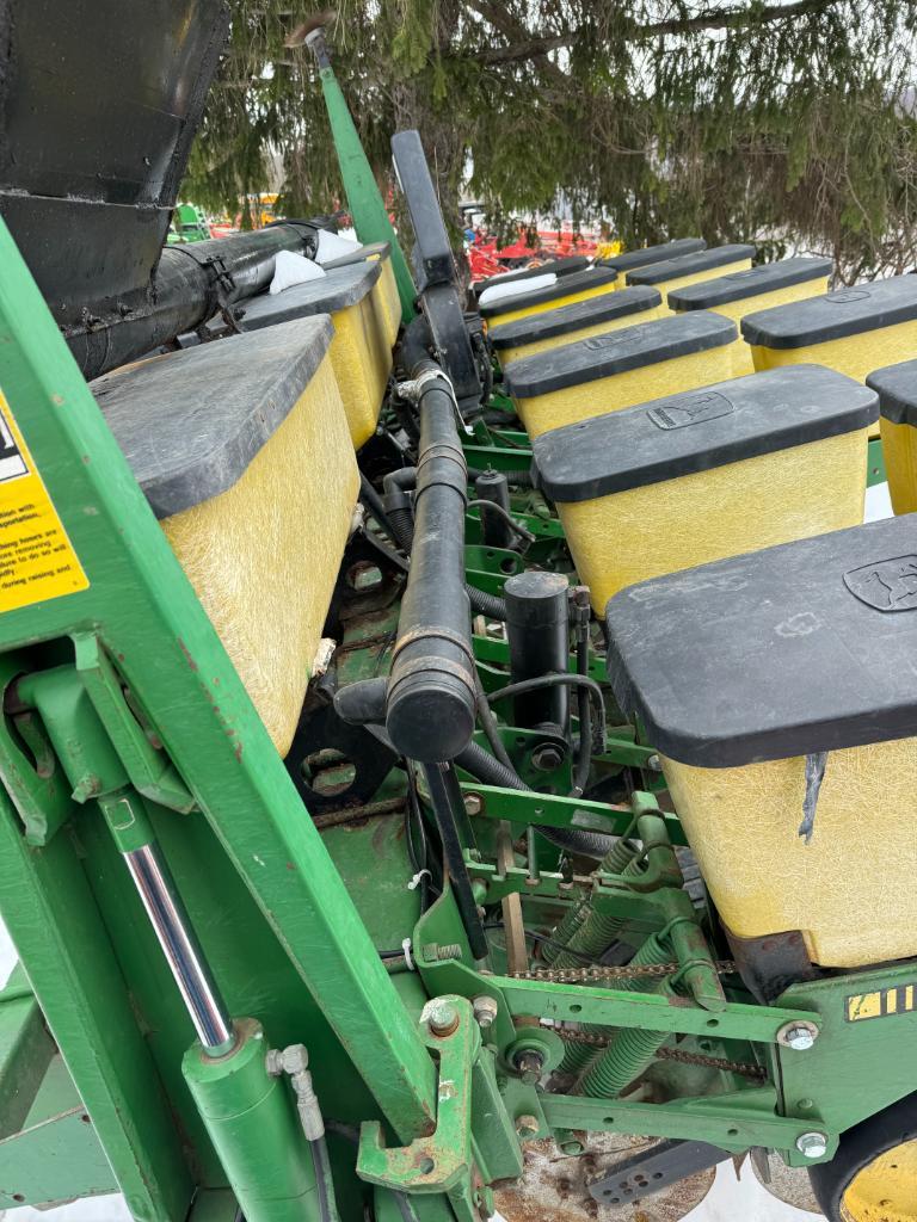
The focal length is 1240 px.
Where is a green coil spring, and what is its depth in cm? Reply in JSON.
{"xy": [629, 1038], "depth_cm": 167.7}
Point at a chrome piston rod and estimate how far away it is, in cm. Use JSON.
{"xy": [183, 949], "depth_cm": 119.5}
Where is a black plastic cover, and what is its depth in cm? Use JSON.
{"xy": [699, 431], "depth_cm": 196.7}
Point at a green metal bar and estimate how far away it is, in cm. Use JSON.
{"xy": [642, 1011], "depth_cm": 156.7}
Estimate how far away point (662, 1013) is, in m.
1.559
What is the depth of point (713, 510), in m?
1.966
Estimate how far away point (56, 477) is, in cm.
104.8
